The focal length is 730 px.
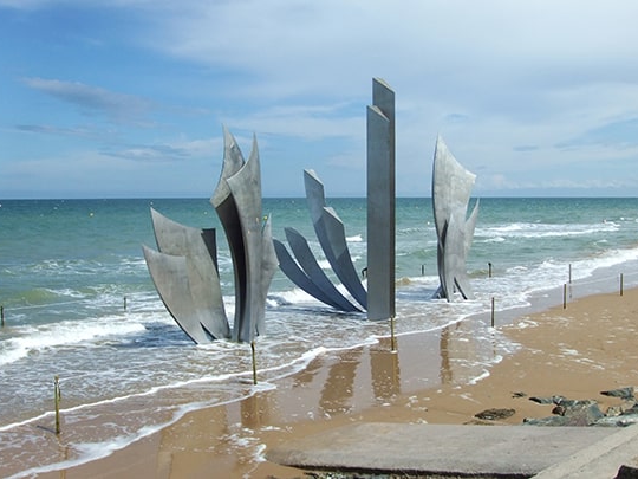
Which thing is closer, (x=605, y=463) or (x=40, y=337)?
(x=605, y=463)

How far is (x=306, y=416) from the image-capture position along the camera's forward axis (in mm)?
9296

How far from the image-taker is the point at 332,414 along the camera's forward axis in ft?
30.8

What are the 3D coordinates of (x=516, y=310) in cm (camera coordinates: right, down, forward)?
(481, 172, 1756)

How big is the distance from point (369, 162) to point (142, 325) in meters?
6.17

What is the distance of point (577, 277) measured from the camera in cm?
2428

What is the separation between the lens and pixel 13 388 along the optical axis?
36.3 feet

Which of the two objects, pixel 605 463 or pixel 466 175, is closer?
pixel 605 463

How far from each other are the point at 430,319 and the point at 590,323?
11.3 feet

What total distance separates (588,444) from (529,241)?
1378 inches

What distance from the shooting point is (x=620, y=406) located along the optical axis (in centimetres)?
914

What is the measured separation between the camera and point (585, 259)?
3058 cm

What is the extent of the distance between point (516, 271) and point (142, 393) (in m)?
18.8

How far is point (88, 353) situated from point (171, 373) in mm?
2594

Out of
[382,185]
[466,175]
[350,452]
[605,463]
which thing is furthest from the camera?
[466,175]

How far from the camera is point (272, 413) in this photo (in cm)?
947

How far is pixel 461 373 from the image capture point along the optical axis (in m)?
11.4

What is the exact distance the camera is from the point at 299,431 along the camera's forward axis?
8.70 meters

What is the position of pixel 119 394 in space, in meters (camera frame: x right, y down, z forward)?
(-2.89, 2.25, 10.63)

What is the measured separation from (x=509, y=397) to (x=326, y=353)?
4.10 metres

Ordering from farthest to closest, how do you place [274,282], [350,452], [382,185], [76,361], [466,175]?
[274,282], [466,175], [382,185], [76,361], [350,452]

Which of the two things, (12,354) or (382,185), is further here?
(382,185)

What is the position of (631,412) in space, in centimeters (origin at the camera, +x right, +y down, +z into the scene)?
(358, 198, 825)
